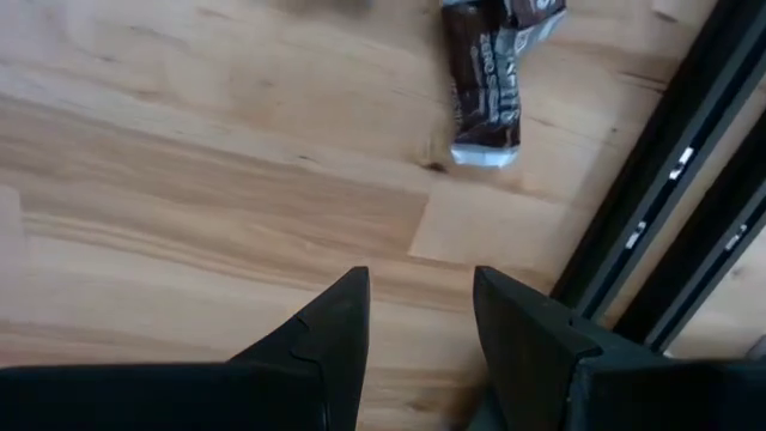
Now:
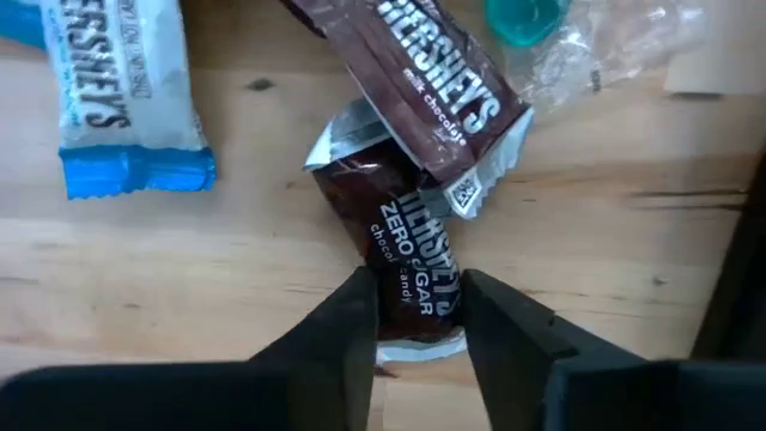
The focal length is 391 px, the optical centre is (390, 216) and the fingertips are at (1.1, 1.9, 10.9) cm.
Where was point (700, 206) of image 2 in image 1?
[647, 87]
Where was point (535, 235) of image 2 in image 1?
[560, 84]
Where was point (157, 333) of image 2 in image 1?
[280, 111]
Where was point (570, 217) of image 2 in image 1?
[582, 76]
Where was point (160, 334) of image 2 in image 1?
[282, 112]
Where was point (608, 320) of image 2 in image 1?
[579, 151]
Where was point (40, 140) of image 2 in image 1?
out of view
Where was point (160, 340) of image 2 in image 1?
[281, 117]
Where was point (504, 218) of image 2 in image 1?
[547, 68]
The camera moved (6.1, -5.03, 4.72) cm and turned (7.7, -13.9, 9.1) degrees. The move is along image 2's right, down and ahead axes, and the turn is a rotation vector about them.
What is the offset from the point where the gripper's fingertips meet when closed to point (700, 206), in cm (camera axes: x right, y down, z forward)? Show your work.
In image 1: (647, 87)
Lens distortion: small
With the camera's turn undone = (647, 87) rotated by (-7.7, 13.9, -9.1) degrees = (768, 69)
Parallax in y = 69 − 206 = -137 px
Pixels from centre = 69 − 216 = -147 px
Depth = (focal length × move down − pixels from centre × move ahead) ÷ parallax = (391 × (-5.03) − (-147) × 4.72) ÷ (-137) = (-1966.73 − (-693.84)) ÷ (-137) = -1272.89 ÷ (-137) = 9.3 cm
Right of the camera = (x − centre x) × depth ÷ focal length = (700 − 390) × 9.3 ÷ 391 = 7.4 cm
Down from the camera = (y − centre y) × depth ÷ focal length = (206 − 216) × 9.3 ÷ 391 = -0.2 cm
Offset = (right, down, depth) − fingertips = (7.4, -0.2, 9.3) − (1.1, 1.9, 10.9) = (6.3, -2.1, -1.6) cm
Would closing now pinch that exact spot? no
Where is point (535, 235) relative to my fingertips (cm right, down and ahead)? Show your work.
In image 1: (560, 84)
Lens distortion: small
With the camera's turn undone = (560, 84) rotated by (-7.7, 13.9, -9.1) degrees = (655, 91)
Parallax in y = 91 − 235 = -144 px
Pixels from centre = 91 − 216 = -125 px
Depth = (focal length × move down − pixels from centre × move ahead) ÷ parallax = (391 × (-5.03) − (-125) × 4.72) ÷ (-144) = (-1966.73 − (-590)) ÷ (-144) = -1376.73 ÷ (-144) = 9.6 cm
Right of the camera = (x − centre x) × depth ÷ focal length = (535 − 390) × 9.6 ÷ 391 = 3.6 cm
Down from the camera = (y − centre y) × depth ÷ focal length = (235 − 216) × 9.6 ÷ 391 = 0.5 cm
Offset = (right, down, depth) − fingertips = (3.6, 0.5, 9.6) − (1.1, 1.9, 10.9) = (2.5, -1.4, -1.3) cm
Would closing now pinch that exact spot? maybe
